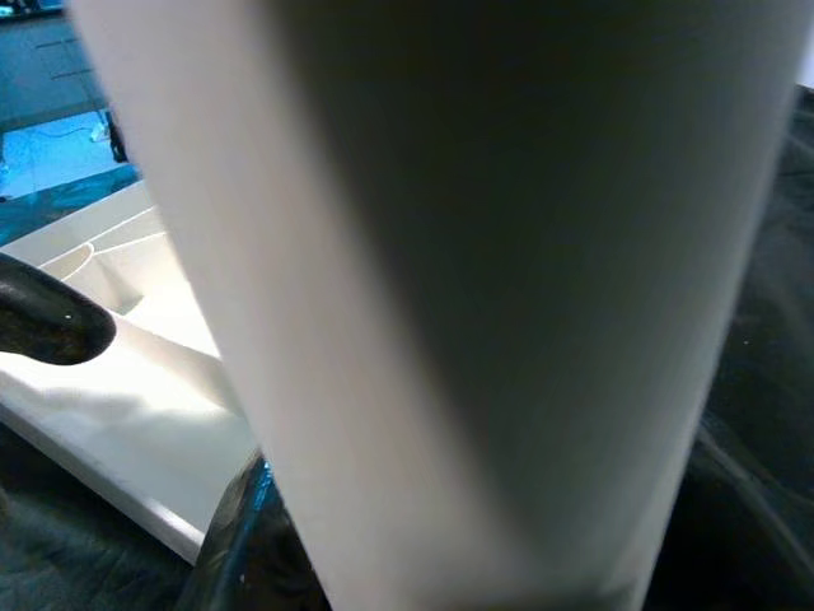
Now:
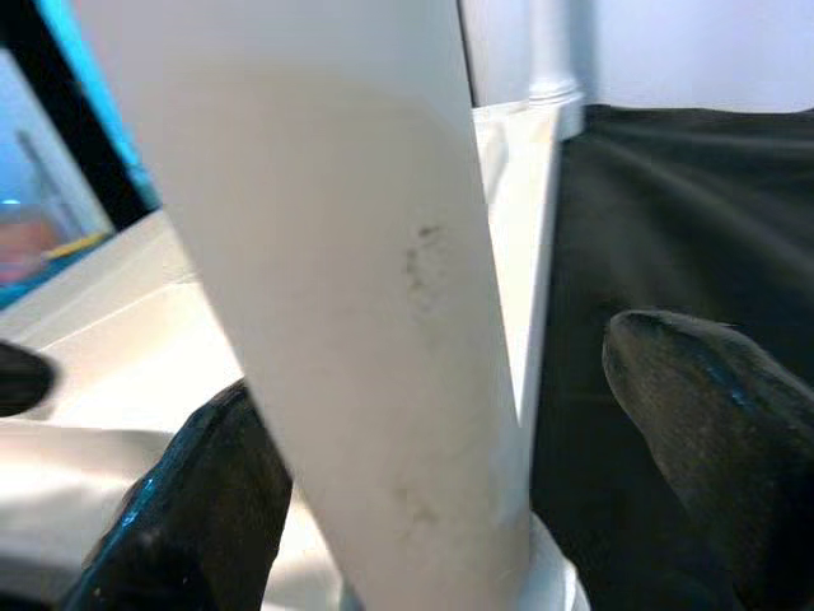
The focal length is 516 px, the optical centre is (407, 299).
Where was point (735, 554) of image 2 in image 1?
on the gripper
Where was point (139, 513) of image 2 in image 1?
on the gripper
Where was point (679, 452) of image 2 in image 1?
on the gripper
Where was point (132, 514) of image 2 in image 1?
on the gripper
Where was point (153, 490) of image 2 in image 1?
on the gripper
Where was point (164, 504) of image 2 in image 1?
on the gripper
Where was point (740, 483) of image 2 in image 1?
on the gripper
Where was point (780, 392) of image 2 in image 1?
on the gripper
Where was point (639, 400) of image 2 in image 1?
on the gripper
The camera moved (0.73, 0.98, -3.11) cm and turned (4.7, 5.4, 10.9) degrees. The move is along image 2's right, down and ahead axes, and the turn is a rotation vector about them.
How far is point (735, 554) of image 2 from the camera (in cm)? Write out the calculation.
Match in image 1: it moves with the camera, so can't triangulate
Depth ≈ 6.8 cm
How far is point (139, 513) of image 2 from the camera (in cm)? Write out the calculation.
Match in image 1: it moves with the camera, so can't triangulate
Depth ≈ 6.0 cm
